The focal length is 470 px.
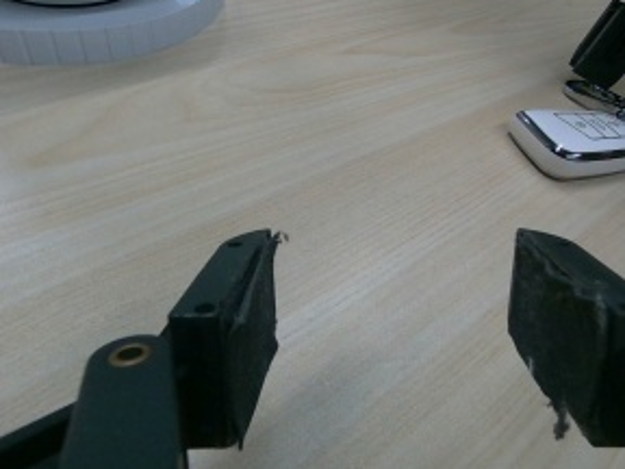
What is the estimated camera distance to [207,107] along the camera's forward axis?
8.14 inches

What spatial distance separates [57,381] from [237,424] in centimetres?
7.4

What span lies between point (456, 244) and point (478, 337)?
39 millimetres

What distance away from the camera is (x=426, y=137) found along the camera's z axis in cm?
21.7

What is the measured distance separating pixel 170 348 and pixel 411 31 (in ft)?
0.886

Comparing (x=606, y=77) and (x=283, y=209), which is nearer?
(x=283, y=209)

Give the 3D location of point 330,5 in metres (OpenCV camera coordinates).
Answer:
(0.012, -0.142, 0.290)

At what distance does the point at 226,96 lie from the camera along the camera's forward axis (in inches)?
8.43

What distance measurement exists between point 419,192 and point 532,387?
0.086 m

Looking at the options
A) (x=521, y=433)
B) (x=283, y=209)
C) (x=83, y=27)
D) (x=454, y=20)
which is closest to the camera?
(x=521, y=433)

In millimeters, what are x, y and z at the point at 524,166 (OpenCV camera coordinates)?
(100, -32, 215)

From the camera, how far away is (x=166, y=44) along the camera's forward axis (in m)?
0.231

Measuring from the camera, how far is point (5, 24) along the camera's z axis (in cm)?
20.0

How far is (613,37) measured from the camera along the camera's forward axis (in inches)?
9.48

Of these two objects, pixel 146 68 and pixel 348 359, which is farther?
pixel 146 68

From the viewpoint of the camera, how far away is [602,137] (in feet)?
0.688

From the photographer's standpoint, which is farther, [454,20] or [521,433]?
[454,20]

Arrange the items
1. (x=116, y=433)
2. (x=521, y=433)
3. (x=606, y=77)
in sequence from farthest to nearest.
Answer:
(x=606, y=77) > (x=521, y=433) > (x=116, y=433)

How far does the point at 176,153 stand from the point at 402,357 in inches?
4.48

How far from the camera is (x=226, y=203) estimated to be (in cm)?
17.3

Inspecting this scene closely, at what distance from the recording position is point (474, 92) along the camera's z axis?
0.250 m

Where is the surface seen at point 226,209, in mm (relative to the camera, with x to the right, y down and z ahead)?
(-30, -9, 171)

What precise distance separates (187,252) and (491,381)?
10.4 centimetres
